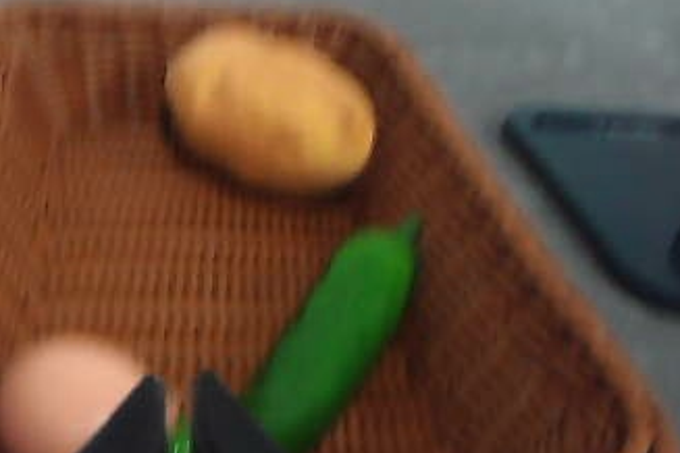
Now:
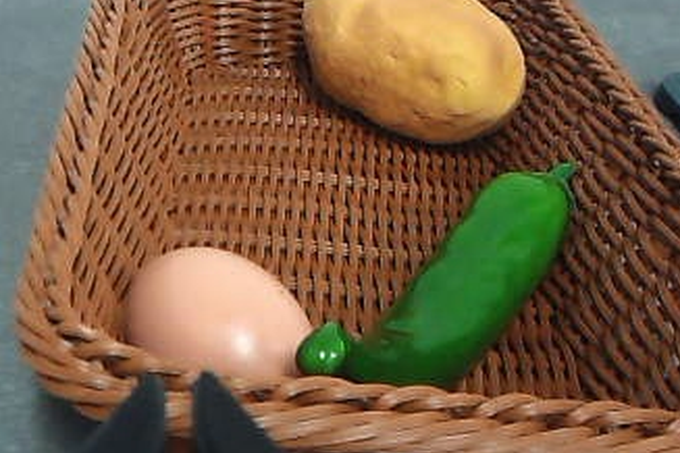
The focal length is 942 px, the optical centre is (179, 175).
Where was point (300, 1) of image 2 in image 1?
[163, 64]
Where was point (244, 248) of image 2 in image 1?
[112, 327]
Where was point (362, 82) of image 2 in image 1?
[224, 144]
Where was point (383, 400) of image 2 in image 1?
out of view
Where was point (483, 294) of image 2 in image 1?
[337, 356]
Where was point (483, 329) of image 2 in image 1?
[337, 394]
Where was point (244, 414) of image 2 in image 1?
on the gripper
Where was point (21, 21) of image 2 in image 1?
out of view
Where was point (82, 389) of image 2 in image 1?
out of view
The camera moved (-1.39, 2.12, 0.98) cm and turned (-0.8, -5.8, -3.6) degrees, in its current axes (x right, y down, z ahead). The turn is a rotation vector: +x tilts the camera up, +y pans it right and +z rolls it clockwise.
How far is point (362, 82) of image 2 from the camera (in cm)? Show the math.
In image 1: (224, 144)
Lens distortion: small
Corrected for the turn = (224, 144) rotated by (0.8, 5.8, 3.6) degrees = (323, 136)
Disparity in y = 136 − 82 = 54 px
Pixels from centre = 136 − 175 = -39 px
Depth = (focal length × move down − pixels from centre × move ahead) / disparity = (942 × 2.12 − (-39) × 0.98) / 54 = (1997.04 − (-38.22)) / 54 = 2035.26 / 54 = 37.7 cm
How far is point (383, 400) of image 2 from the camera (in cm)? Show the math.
In image 1: out of view, so can't triangulate
Estimated depth ≈ 20.1 cm
